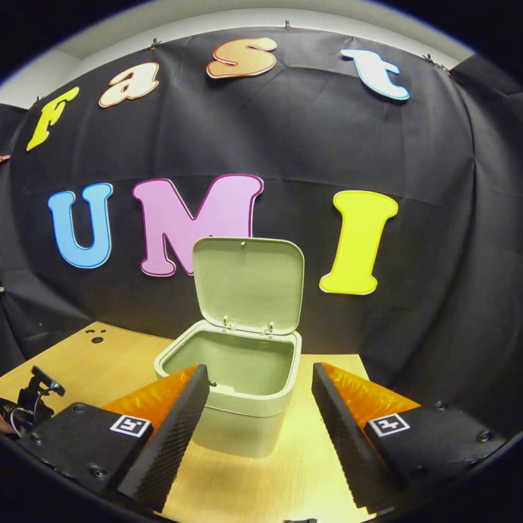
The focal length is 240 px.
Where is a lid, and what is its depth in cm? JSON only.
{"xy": [247, 267], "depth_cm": 37.5}
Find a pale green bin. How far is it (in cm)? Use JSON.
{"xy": [244, 340], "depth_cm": 42.6}
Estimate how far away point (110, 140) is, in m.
0.494
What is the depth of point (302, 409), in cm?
47.9
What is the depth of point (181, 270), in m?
0.628
